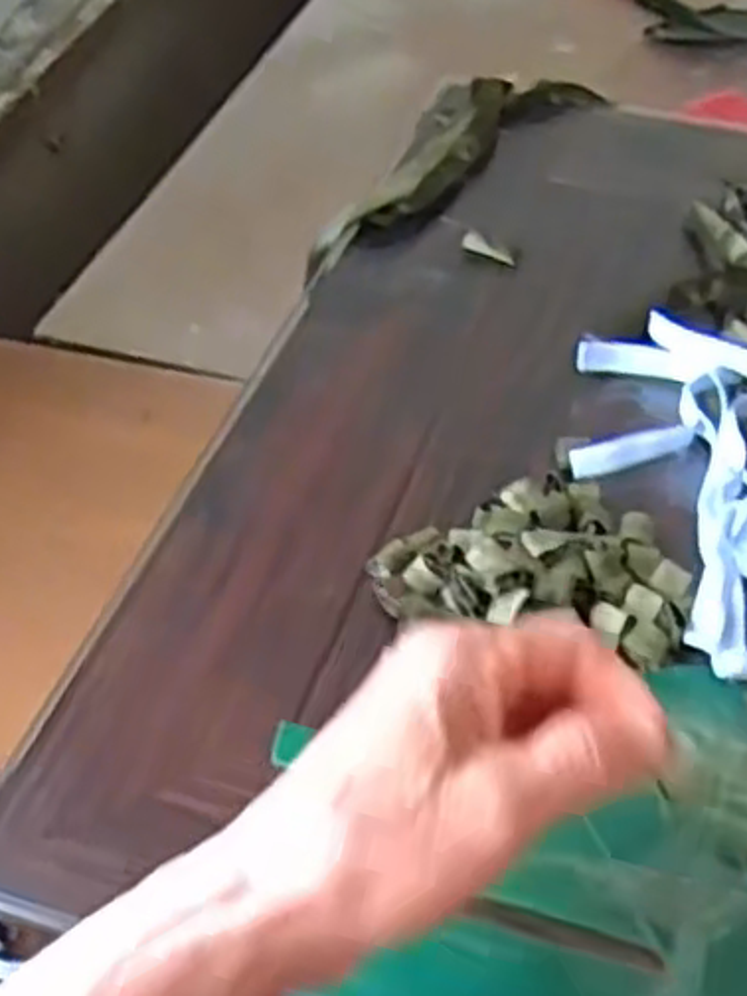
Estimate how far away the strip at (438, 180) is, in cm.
70.6
